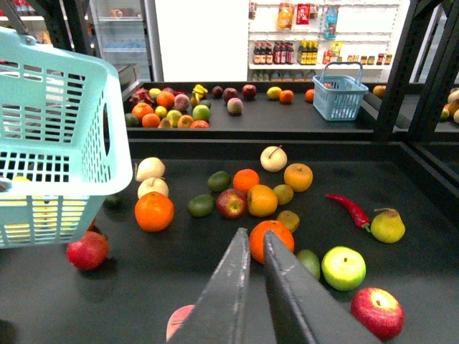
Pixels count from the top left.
(1) Can I get the width of the orange at (153,211)?
Solution: Around 3.6 inches.
(2) Jaw opening for the red apple at (232,201)?
Solution: Around 3.1 inches.
(3) How far is the red apple at (232,201) from where the picture was taken?
Solution: Around 28.8 inches.
